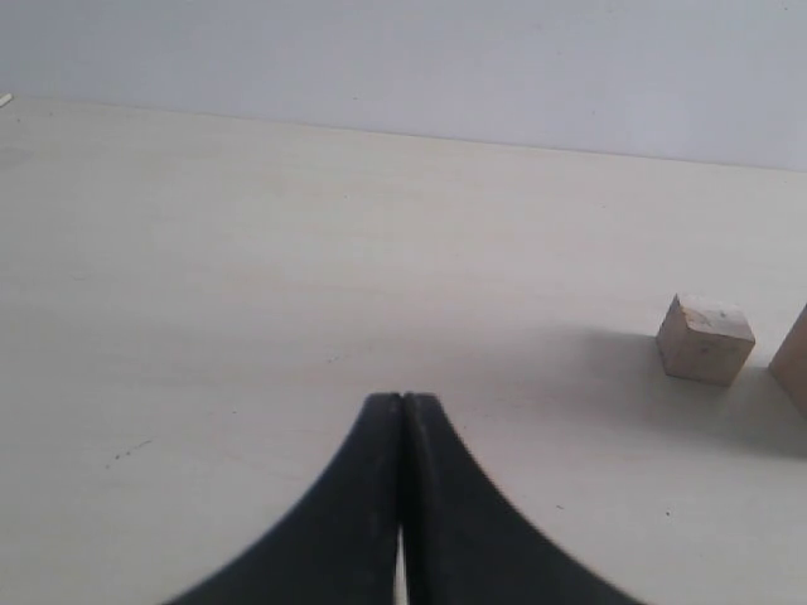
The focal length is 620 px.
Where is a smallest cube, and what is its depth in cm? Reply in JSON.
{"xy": [704, 339], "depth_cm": 37.8}
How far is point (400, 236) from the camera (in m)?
0.50
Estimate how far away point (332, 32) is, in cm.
61.3
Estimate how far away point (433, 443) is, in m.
0.10
